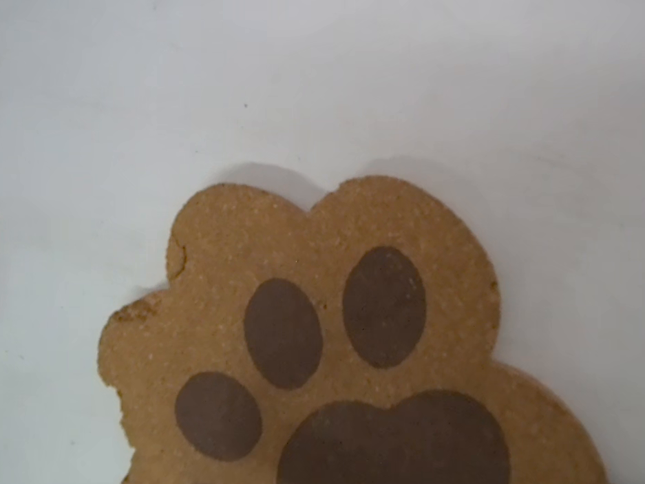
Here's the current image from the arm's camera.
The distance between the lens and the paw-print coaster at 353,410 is 10.6 centimetres.
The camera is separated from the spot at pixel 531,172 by 9.7 centimetres.
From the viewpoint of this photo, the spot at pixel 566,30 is 9.5 centimetres away.
